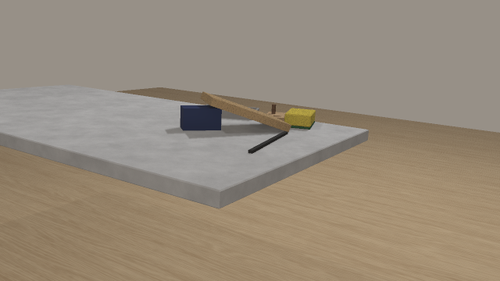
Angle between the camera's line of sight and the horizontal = 13 deg
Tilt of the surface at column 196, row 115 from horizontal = 90 deg
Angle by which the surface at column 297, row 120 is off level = 90 deg
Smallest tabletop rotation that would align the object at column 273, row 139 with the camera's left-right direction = 68 deg
